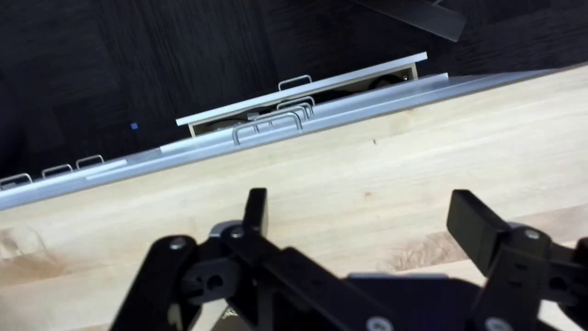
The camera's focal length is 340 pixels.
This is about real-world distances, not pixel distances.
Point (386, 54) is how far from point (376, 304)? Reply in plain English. I get 125.3 centimeters.
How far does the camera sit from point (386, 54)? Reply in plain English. It's about 121.0 centimeters away.
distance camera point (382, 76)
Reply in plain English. About 102.9 centimeters from the camera.
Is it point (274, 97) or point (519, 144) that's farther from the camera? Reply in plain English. point (274, 97)
